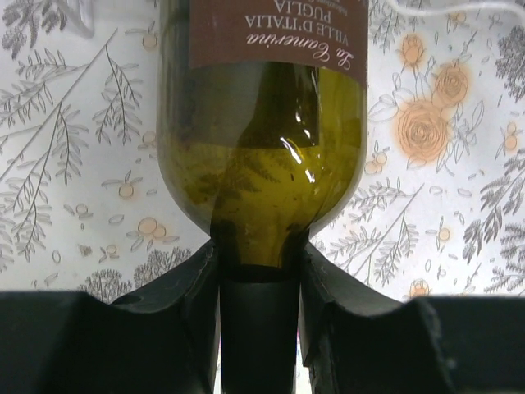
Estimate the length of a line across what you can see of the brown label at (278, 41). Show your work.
Real size ≈ 5.3 cm
Endpoints: (190, 41), (367, 43)
Size in the image = √((367 − 190)² + (43 − 41)²) = 177 px
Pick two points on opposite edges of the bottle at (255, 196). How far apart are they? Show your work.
Real size ≈ 5.8 cm
Endpoints: (172, 196), (349, 197)
Size in the image = √((349 − 172)² + (197 − 196)²) = 177 px
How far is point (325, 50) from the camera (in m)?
0.085
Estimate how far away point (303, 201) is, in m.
0.096
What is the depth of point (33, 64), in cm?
17.4
